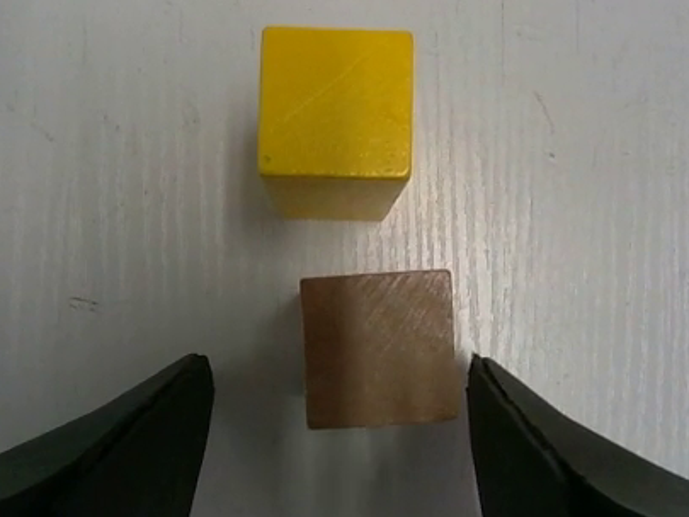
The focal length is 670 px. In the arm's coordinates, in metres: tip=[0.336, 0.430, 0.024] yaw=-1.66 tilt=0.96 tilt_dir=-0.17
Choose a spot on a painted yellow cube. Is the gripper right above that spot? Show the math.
Painted yellow cube: at (337, 89)
Where the gripper would land: (338, 373)
Error right in the image ≈ -0.004 m
Error up in the image ≈ 0.047 m
Image right, in the arm's axes = (cos(yaw), sin(yaw)) = (cos(-1.66), sin(-1.66)) = (-0.089, -0.996)
Image up, in the arm's axes = (-sin(yaw), cos(yaw)) = (0.996, -0.089)
Move = error right × image right + error up × image up = -0.004 × (-0.089, -0.996) + 0.047 × (0.996, -0.089) = (0.047, 0.000) m
Goal = tip + move = (0.336, 0.430) + (0.047, 0.000) = (0.383, 0.430) m
Length of the move = √(0.047² + 0.000²) = 0.047 m
Lined up (within 0.02 m)? 0.047 ≥ 0.02, so no
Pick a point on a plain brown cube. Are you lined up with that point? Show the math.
Plain brown cube: at (378, 330)
Where the gripper would land: (338, 373)
Error right in the image ≈ 0.003 m
Error up in the image ≈ 0.009 m
Image right, in the arm's axes = (cos(yaw), sin(yaw)) = (cos(-1.66), sin(-1.66)) = (-0.089, -0.996)
Image up, in the arm's axes = (-sin(yaw), cos(yaw)) = (0.996, -0.089)
Move = error right × image right + error up × image up = 0.003 × (-0.089, -0.996) + 0.009 × (0.996, -0.089) = (0.009, -0.004) m
Goal = tip + move = (0.336, 0.430) + (0.009, -0.004) = (0.345, 0.426) m
Length of the move = √(0.009² + (-0.004)²) = 0.010 m
Lined up (within 0.02 m)? 0.010 < 0.02, so yes
